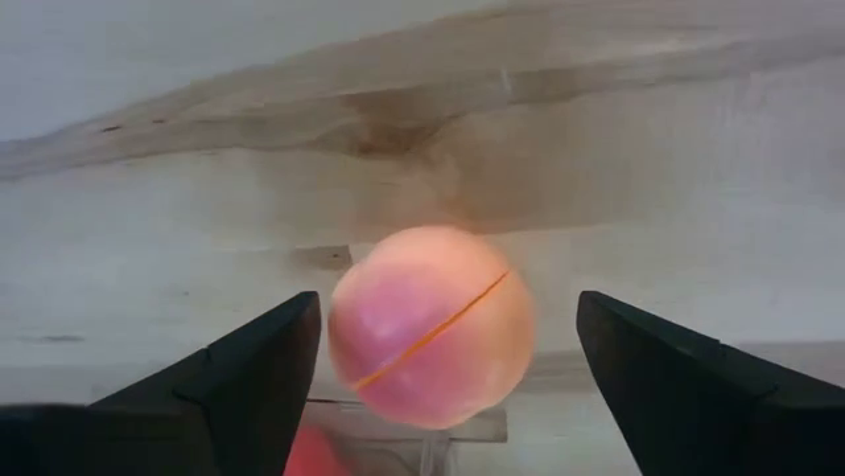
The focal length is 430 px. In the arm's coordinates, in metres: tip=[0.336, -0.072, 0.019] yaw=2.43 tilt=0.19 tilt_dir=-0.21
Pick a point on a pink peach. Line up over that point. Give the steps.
Pink peach: pixel (431, 343)
Going straight down, the gripper lands at: (462, 311)
Offset right in the picture ≈ -0.005 m
Offset up in the picture ≈ 0.003 m
Picture right, in the arm's axes = (cos(yaw), sin(yaw)) = (cos(2.43), sin(2.43)) = (-0.757, 0.653)
Picture up, in the arm's axes = (-sin(yaw), cos(yaw)) = (-0.653, -0.757)
Move = offset right × picture right + offset up × picture up = -0.005 × (-0.757, 0.653) + 0.003 × (-0.653, -0.757) = (0.002, -0.006) m
Target = tip + move = (0.336, -0.072) + (0.002, -0.006) = (0.338, -0.078) m
Distance to move = √(0.002² + (-0.006)²) = 0.006 m
Lined up to begin with (within 0.02 m)? 0.006 < 0.02, so yes
